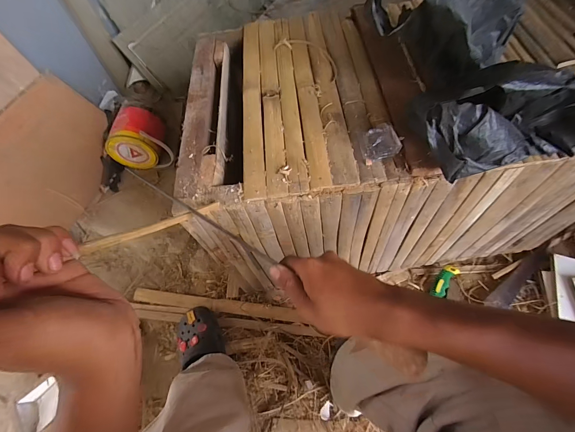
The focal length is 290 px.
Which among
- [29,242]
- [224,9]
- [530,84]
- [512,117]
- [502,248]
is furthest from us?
[224,9]

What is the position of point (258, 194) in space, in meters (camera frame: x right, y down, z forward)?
(-0.041, -0.031, 0.426)

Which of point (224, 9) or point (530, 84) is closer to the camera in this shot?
point (530, 84)

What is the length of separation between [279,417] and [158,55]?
4.257 feet

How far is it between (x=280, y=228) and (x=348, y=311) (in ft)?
0.82

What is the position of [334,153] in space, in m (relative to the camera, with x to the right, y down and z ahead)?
(0.073, -0.096, 0.443)

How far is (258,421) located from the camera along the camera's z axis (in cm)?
66.5

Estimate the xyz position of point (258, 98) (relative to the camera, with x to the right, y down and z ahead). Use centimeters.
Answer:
(-5.0, -20.9, 52.4)

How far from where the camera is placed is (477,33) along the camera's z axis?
411mm

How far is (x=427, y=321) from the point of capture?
23.9cm

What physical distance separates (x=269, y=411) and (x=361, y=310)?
1.860ft

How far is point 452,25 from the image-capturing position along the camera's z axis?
1.229ft

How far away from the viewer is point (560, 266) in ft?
2.28

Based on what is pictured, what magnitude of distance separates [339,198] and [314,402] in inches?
20.44

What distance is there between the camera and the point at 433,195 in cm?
44.1

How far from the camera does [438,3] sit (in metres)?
0.35

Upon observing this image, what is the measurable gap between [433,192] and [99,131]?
3.544ft

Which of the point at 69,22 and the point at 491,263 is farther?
the point at 69,22

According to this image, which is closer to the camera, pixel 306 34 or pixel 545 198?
pixel 545 198

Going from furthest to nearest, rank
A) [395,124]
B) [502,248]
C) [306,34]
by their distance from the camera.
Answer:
[502,248], [306,34], [395,124]

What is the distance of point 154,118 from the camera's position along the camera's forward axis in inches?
39.70

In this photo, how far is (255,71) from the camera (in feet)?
1.86

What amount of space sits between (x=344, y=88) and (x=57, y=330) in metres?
0.51
